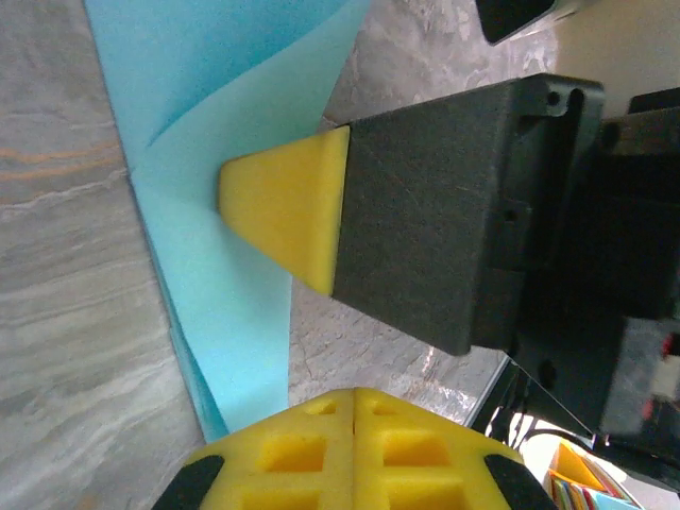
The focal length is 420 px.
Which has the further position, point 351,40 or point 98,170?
point 351,40

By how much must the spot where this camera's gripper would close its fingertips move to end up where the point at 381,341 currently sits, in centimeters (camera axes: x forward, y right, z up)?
(9.4, 1.5, -0.3)

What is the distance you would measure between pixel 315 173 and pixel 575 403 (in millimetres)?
67

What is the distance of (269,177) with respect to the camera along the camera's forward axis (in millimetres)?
92

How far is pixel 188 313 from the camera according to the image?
0.107 metres

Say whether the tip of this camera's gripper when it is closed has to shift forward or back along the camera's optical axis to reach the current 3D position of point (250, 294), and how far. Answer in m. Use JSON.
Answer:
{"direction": "forward", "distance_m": 0.030}

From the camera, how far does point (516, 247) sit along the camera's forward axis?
0.262 feet

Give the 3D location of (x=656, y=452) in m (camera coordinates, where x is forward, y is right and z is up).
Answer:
(0.286, 0.216, -0.136)

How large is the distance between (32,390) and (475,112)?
99 millimetres

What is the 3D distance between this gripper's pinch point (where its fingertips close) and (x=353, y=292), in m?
0.028

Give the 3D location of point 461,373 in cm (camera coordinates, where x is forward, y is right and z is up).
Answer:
(27.5, 7.7, -7.8)

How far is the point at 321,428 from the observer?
0.072 m

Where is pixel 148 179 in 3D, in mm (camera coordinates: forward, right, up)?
(93, -44, 17)

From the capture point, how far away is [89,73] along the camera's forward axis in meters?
0.081

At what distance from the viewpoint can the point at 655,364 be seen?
0.072 meters

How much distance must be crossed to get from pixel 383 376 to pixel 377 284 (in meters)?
0.121

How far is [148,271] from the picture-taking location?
0.319 ft

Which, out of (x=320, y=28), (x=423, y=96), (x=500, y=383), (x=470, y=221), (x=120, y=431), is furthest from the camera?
(x=500, y=383)

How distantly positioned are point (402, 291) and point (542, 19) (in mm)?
90

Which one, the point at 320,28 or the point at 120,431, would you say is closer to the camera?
the point at 120,431

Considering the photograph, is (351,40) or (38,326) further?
(351,40)

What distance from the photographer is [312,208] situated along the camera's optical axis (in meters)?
0.085

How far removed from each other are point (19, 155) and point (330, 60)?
9.0 cm

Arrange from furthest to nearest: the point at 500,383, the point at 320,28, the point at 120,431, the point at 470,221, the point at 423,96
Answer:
the point at 500,383 > the point at 423,96 > the point at 320,28 > the point at 120,431 > the point at 470,221

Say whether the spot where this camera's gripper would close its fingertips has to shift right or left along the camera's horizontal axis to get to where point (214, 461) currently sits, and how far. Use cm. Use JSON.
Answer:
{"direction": "left", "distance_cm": 2.1}

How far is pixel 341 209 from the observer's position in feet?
0.280

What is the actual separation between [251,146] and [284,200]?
0.032m
